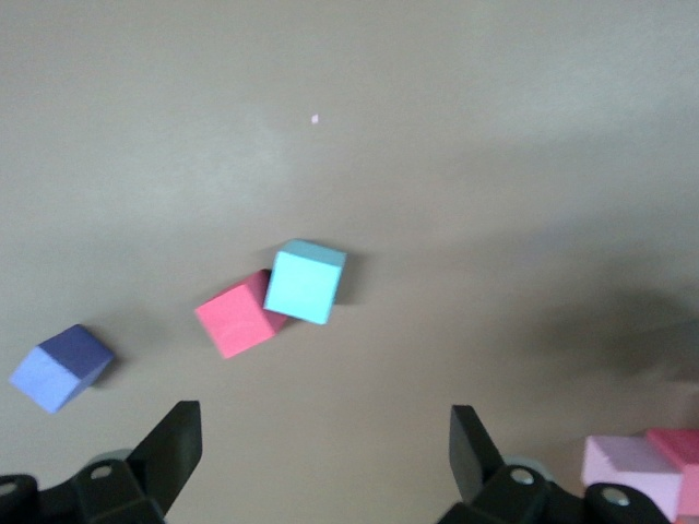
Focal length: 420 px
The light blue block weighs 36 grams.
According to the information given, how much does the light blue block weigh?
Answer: 36 grams
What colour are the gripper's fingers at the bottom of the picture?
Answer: The gripper's fingers are black.
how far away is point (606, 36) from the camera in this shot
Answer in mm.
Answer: 379 millimetres
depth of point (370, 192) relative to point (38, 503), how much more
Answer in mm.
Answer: 332 millimetres
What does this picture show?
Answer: Several coloured blocks in blue, pink, light blue and pale lilac lie on a plain greyish surface, with two black gripper fingers at the bottom edge.
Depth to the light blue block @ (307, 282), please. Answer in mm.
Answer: 396 millimetres
